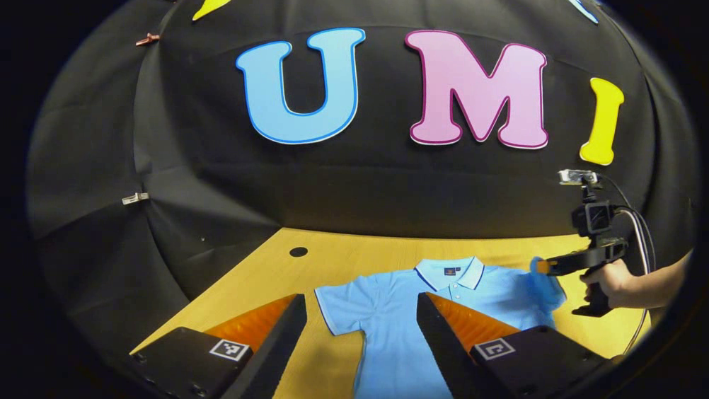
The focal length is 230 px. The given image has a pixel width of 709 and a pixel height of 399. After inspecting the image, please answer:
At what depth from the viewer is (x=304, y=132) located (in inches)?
19.30

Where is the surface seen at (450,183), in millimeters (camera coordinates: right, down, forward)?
(228, -43, 504)

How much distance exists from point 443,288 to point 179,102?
94.4 centimetres

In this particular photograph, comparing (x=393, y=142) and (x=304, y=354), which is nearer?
(x=304, y=354)

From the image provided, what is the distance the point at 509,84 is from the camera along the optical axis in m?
0.340

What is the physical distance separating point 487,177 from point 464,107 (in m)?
0.199

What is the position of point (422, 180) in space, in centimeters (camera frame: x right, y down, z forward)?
(15.9, -5.0, 51.6)

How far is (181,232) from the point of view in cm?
59.7

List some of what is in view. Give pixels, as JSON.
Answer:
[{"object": "raised sleeve", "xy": [547, 282]}]

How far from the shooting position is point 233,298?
1.355 feet

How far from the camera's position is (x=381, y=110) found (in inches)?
17.33

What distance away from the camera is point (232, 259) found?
2.329ft

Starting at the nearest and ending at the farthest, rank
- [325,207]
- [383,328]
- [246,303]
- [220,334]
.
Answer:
[220,334]
[383,328]
[246,303]
[325,207]

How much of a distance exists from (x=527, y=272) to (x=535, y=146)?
1.149ft

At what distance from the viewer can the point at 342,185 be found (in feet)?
1.853

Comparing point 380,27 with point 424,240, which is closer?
point 380,27

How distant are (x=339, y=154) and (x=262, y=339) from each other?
474 mm

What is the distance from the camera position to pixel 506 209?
1.665 ft
